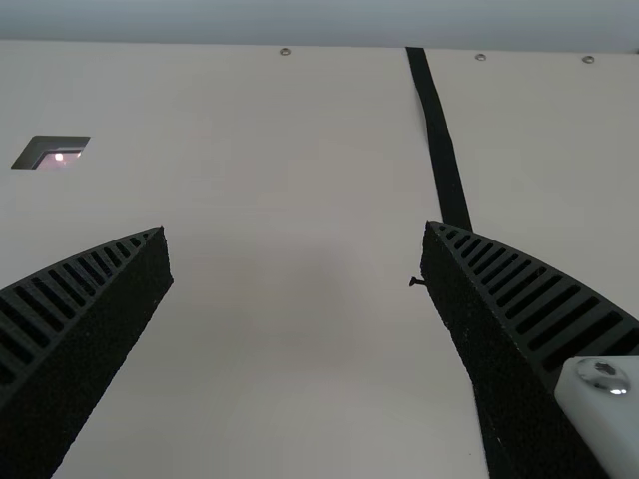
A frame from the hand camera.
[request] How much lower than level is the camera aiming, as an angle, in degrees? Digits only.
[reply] 54
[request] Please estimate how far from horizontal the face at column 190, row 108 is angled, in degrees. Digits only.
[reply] 0
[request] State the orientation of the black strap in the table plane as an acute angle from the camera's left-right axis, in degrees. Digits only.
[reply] 89
